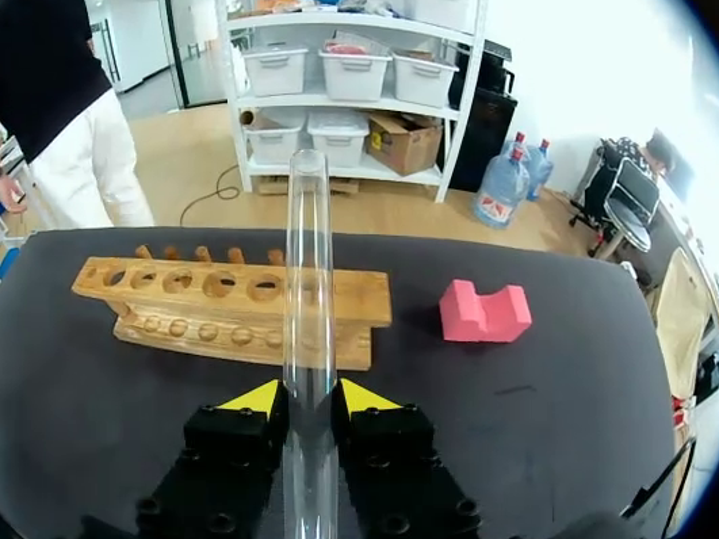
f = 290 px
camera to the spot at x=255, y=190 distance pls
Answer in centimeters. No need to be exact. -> 158cm
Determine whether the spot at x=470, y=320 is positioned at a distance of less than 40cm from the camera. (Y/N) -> Y
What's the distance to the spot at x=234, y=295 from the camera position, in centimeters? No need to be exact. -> 16cm
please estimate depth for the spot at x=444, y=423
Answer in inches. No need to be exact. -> 8in
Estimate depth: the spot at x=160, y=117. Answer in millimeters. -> 2448mm
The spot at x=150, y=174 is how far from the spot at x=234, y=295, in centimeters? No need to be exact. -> 227cm
